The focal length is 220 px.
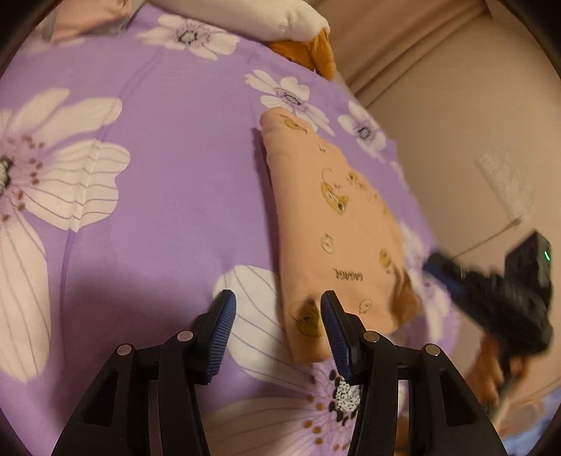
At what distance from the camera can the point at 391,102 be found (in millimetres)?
1182

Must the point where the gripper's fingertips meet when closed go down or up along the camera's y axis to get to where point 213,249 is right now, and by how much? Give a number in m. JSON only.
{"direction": "up", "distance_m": 0.030}

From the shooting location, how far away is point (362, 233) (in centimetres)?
19.5

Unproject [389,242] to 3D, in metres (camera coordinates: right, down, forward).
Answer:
(0.123, 0.001, 0.224)

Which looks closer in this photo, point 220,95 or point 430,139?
point 220,95

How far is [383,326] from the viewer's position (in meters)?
0.168

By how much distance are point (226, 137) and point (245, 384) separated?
0.204 meters

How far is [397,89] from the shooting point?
3.734 ft

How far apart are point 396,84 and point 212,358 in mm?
1859

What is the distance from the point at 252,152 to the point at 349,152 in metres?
0.307

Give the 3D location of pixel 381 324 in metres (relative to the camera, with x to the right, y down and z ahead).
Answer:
(0.089, 0.073, 0.167)

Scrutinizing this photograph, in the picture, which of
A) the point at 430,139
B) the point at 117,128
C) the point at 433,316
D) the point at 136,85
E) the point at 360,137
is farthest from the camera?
the point at 430,139

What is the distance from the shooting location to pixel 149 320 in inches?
3.33

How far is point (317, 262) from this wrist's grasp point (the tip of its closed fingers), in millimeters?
34

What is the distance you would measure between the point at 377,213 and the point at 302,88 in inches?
17.33

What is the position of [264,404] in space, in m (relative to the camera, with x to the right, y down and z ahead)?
(-0.009, 0.089, 0.094)

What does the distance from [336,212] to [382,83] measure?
1621 mm

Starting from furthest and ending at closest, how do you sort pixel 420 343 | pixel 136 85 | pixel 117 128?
pixel 420 343 > pixel 136 85 > pixel 117 128

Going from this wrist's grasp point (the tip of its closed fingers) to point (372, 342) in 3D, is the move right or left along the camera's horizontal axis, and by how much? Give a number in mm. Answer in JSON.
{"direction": "right", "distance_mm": 36}

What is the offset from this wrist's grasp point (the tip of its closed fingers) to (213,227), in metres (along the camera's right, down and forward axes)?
(-0.043, -0.043, 0.003)

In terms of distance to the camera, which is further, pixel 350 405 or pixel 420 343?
pixel 420 343

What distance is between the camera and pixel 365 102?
1.281m

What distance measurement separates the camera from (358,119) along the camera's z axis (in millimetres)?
577

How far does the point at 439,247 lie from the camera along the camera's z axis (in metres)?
0.882

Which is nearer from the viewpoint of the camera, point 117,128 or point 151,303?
point 151,303

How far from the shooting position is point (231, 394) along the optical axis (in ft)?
0.289

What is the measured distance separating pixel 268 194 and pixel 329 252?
0.239 ft
